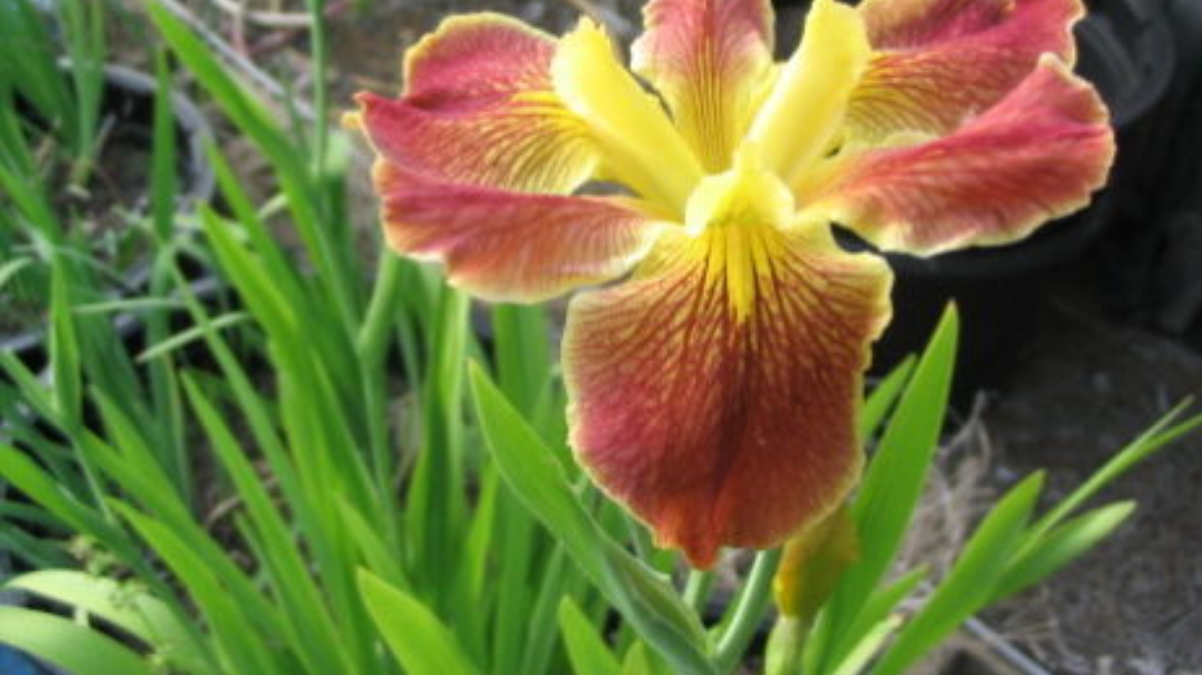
Q1. Has the point at x=863, y=271 got more than 0.4 m of space between it and the camera?
A: Yes B: No
A1. B

Q2. Estimate the distance between the camera and the yellow petal at x=624, y=120.
A: 0.29 m B: 0.16 m
A2. A

Q3. Which one is closer up, the pink petal at x=977, y=172 or the point at x=491, y=42?
A: the pink petal at x=977, y=172 B: the point at x=491, y=42
A3. A

Q4. Can you tell how far the point at x=821, y=341 is from the camera?
A: 0.13 m B: 0.27 m C: 0.18 m D: 0.09 m
A4. B

Q5. The point at x=951, y=175 closer than 0.21 m to the lens?
A: No B: Yes
A5. A

